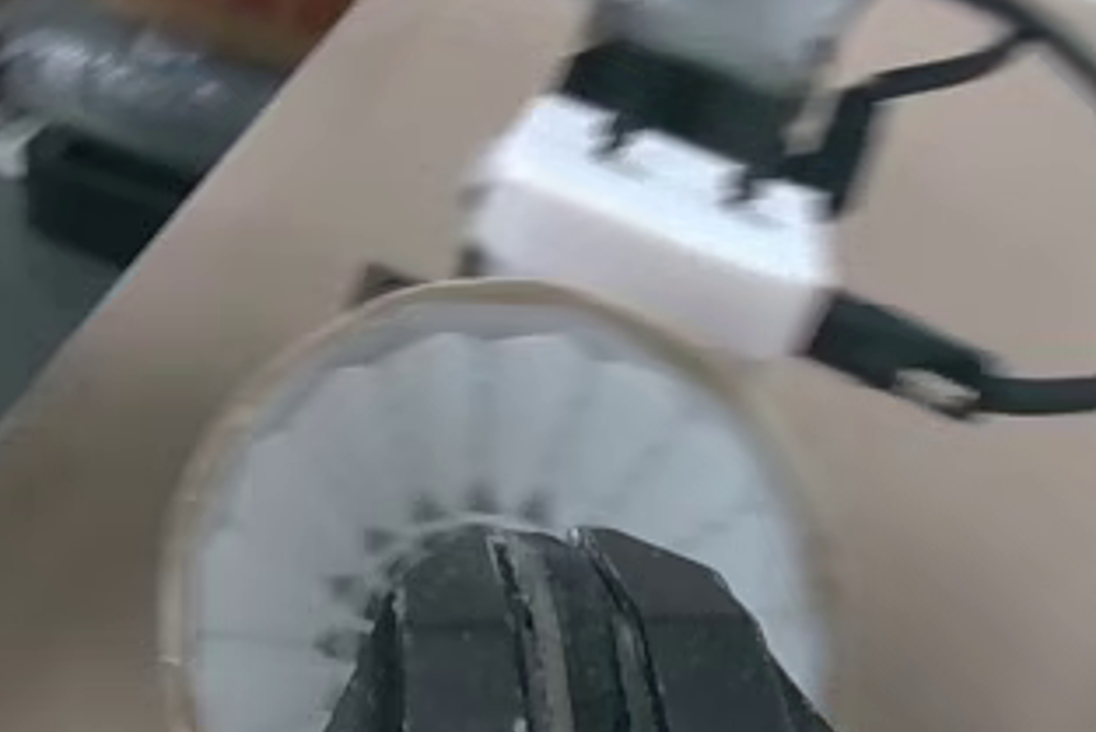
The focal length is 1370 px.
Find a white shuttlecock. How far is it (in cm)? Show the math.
Pixel: (463, 401)
Opposite edges: (164, 602), (780, 451)
Apparent size = √((780 − 164)² + (602 − 451)²) = 634 px
Real size ≈ 6.3 cm
Depth = focal length × real size / apparent size = 1370 × 6.3 / 634 = 13.6 cm
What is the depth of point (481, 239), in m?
0.19
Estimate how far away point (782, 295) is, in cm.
18.7
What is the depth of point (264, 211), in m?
0.38
